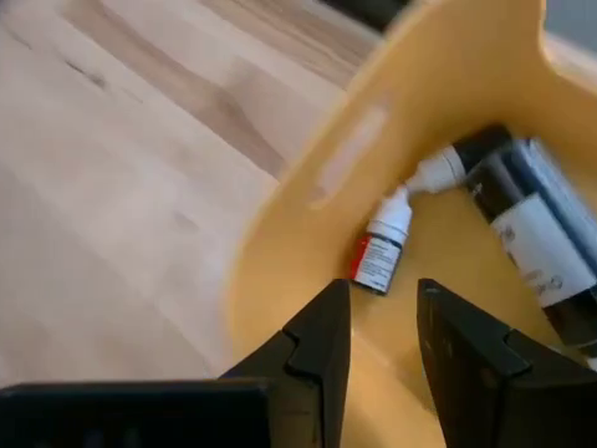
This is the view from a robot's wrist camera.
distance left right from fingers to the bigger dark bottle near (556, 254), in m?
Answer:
0.062 meters right.
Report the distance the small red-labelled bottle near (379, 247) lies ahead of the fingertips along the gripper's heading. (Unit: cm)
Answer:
5.7 centimeters.
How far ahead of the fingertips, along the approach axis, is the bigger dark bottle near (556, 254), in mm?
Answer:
32 millimeters.
